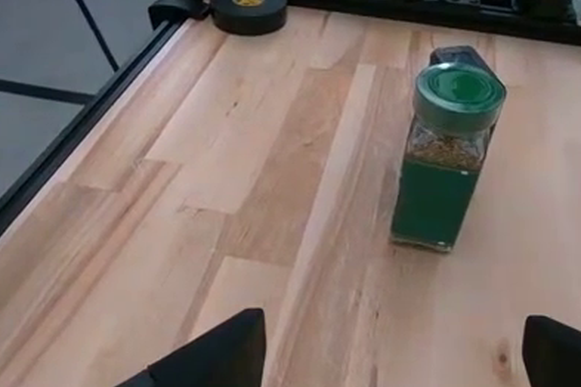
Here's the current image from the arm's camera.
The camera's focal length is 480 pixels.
(1) Quick question, how long is the dark-lidded jar?
Solution: About 111 mm
(2) What's the minimum gripper opening that fits around the dark-lidded jar?
Solution: About 41 mm
(3) What's the depth to the dark-lidded jar?
Solution: About 237 mm
